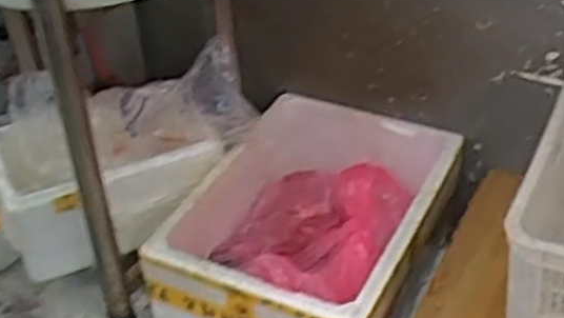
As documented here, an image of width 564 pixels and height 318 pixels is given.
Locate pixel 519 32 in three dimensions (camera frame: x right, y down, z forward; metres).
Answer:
(0.465, -0.249, 1.518)

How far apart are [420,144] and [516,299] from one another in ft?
2.329

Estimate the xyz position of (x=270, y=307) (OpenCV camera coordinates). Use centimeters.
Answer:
(-1.9, 26.1, 137.9)

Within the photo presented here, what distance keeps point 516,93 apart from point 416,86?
8.36 inches

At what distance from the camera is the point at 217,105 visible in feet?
5.597

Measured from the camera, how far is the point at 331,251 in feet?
5.419

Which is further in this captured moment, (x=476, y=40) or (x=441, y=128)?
(x=441, y=128)

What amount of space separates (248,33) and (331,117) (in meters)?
0.275

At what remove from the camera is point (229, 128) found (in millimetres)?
1718

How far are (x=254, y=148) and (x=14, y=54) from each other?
2.108 ft

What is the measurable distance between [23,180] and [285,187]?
546 mm

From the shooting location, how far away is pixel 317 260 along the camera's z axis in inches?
65.54

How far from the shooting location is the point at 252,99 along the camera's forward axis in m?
1.720

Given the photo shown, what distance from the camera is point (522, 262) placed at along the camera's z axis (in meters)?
1.032

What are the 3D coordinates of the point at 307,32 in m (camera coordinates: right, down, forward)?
(0.057, -0.279, 1.723)

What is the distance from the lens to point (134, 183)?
1634 mm

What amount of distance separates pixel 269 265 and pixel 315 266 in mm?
289

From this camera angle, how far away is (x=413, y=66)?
65.85 inches

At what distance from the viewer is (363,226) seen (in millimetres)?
1622
